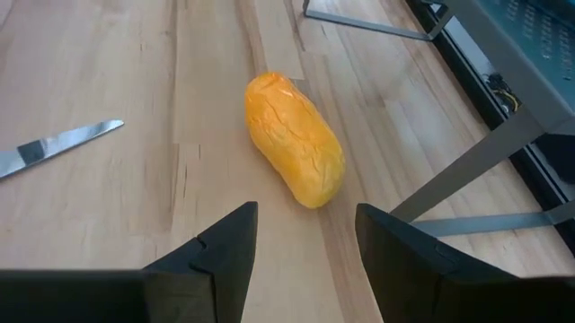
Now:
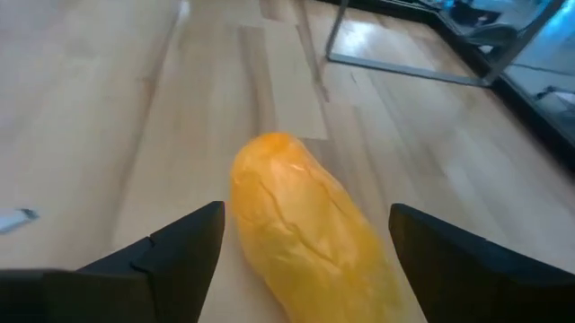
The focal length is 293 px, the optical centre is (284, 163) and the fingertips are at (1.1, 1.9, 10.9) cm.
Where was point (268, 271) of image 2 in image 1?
[271, 149]
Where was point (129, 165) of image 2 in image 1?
[172, 95]
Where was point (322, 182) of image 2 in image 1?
[301, 100]
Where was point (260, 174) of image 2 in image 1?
[265, 95]
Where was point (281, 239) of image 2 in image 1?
[279, 130]
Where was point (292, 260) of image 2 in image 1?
[285, 142]
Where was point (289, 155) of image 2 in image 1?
[282, 85]
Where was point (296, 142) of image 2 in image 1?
[285, 77]
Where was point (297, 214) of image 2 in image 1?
[288, 117]
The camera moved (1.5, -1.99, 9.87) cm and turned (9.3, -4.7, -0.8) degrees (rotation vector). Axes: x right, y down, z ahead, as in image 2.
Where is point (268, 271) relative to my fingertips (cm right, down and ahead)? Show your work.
In image 1: (271, 149)
Lens distortion: small
Without the rotation = (271, 149) rotated by (-9.3, 4.7, 0.8) degrees = (295, 197)
Parallax in y = 197 - 271 = -74 px
Pixels from centre = 197 - 163 = 34 px
Depth = (focal length * move down - pixels from centre * move ahead) / parallax = (293 * (-1.99) - 34 * 9.87) / (-74) = (-583.07 - 335.58) / (-74) = -918.65 / (-74) = 12.4 cm
Right of the camera = (x - centre x) * depth / focal length = (268 - 284) * 12.4 / 293 = -0.7 cm
Down from the camera = (y - centre y) * depth / focal length = (271 - 163) * 12.4 / 293 = 4.6 cm
From the fingertips = (right, down, depth) - fingertips = (-0.7, 4.6, 12.4) - (1.1, 1.9, 10.9) = (-1.8, 2.7, 1.5) cm
Would closing now pinch that exact spot? no
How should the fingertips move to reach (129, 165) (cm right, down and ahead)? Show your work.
In image 1: (172, 95)
Lens distortion: small
Without the rotation = (172, 95) rotated by (-9.3, 4.7, 0.8) degrees = (202, 144)
Parallax in x = 202 - 129 = 73 px
Pixels from centre = 202 - 284 = -82 px
Depth = (focal length * move right - pixels from centre * move ahead) / parallax = (293 * 1.5 - (-82) * 9.87) / 73 = (439.5 - (-809.34)) / 73 = 1248.84 / 73 = 17.1 cm
Right of the camera = (x - centre x) * depth / focal length = (129 - 284) * 17.1 / 293 = -9.0 cm
Down from the camera = (y - centre y) * depth / focal length = (165 - 163) * 17.1 / 293 = 0.1 cm
From the fingertips = (right, down, depth) - fingertips = (-9.0, 0.1, 17.1) - (1.1, 1.9, 10.9) = (-10.1, -1.8, 6.2) cm
Would closing now pinch that exact spot? no
